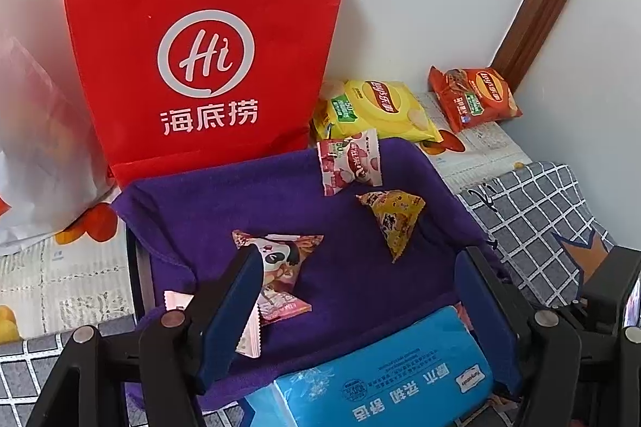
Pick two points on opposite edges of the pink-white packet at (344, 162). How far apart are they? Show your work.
True size ≈ 7.1 cm
Opposite edges: (320, 167), (380, 156)
Size in the image = √((380 - 320)² + (167 - 156)²) = 61 px
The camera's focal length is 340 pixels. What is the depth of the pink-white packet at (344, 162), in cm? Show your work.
Distance from the camera = focal length · true size / size in the image = 340 · 7.1 / 61 = 39.6 cm
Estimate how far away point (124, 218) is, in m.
0.25
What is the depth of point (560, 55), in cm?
54.6
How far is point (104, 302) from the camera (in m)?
0.22
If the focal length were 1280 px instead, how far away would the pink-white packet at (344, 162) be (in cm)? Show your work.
Distance from the camera = focal length · true size / size in the image = 1280 · 7.1 / 61 = 149.0 cm
